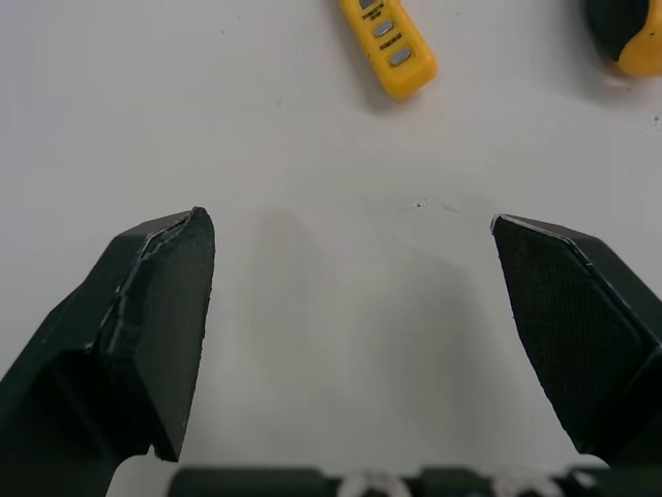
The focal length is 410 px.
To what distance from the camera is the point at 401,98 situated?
137mm

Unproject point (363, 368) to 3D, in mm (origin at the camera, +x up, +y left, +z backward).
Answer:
(-32, -8, -106)

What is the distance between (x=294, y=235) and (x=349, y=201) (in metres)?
0.021

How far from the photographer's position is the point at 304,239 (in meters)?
0.127

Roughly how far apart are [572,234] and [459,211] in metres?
0.049

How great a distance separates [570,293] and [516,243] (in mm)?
21

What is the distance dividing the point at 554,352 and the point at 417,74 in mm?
98

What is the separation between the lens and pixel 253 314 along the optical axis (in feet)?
0.384

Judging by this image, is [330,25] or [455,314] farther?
[330,25]

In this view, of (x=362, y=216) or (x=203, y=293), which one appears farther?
(x=362, y=216)

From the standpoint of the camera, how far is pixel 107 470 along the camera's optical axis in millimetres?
61

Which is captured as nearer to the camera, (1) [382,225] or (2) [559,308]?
(2) [559,308]

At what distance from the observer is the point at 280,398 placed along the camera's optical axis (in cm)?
10.6

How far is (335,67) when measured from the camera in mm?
152

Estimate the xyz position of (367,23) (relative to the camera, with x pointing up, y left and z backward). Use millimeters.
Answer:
(83, -13, -149)

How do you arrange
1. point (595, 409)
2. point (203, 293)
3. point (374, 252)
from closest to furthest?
point (595, 409) → point (203, 293) → point (374, 252)

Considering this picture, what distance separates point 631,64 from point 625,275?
0.354 feet

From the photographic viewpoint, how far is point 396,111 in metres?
0.139

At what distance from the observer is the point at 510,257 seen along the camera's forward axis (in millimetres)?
90

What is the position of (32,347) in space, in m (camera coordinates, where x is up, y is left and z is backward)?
(-0.014, 0.041, -0.054)

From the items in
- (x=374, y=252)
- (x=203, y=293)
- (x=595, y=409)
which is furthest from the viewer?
(x=374, y=252)

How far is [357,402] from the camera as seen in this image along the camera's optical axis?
0.102 metres

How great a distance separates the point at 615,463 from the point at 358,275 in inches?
2.83
